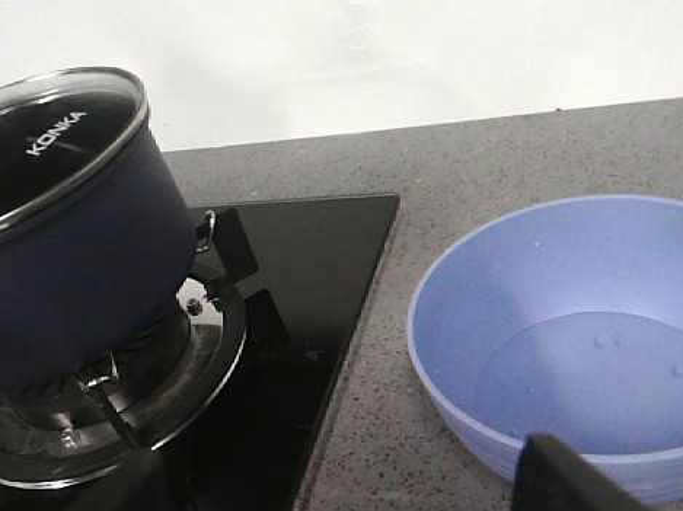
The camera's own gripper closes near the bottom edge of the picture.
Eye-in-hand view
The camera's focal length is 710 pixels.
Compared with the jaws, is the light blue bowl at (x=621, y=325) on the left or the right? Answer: Right
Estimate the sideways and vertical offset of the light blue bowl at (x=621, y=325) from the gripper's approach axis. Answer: Right: 13.4 centimetres; down: 6.0 centimetres
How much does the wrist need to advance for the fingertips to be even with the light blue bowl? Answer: 21.4 centimetres
